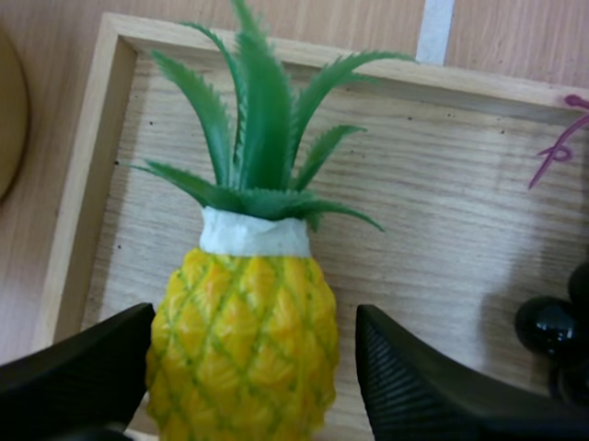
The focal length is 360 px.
1. Give me the depth of the surface at (x=135, y=197). Reply in plain English.
150 millimeters, roughly.
2. Do you think the surface at (x=262, y=157) or the surface at (x=108, y=231) is closer to the camera? Reply in plain English.
The surface at (x=262, y=157) is in front.
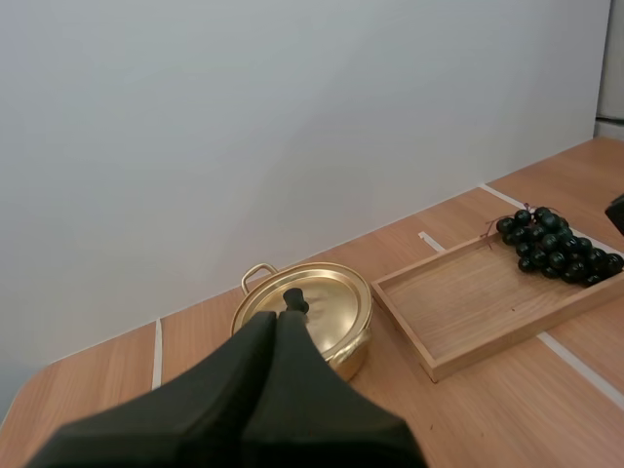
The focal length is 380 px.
3. Give me the depth of the surface at (x=34, y=271). Reply in plain English.
531 millimeters, roughly.
4. Do you think the surface at (x=471, y=153) or the surface at (x=540, y=344) is closer to the camera? Reply in plain English.
The surface at (x=540, y=344) is in front.
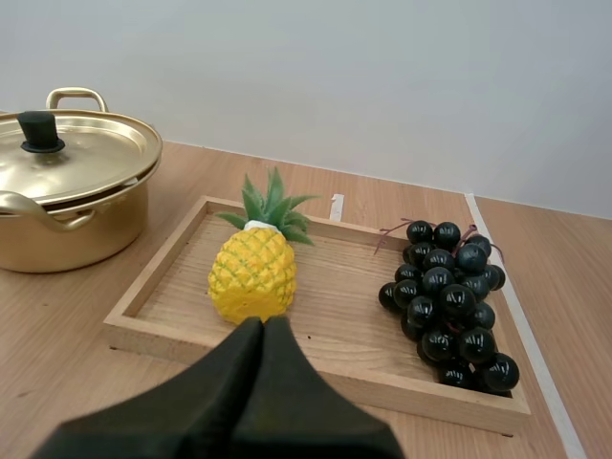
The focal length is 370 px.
5. Give me the depth of the surface at (x=117, y=292). Reply in plain English.
281 millimeters, roughly.
6. Do you think the surface at (x=443, y=277) or the surface at (x=368, y=103) is closer to the camera? Reply in plain English.
The surface at (x=443, y=277) is in front.
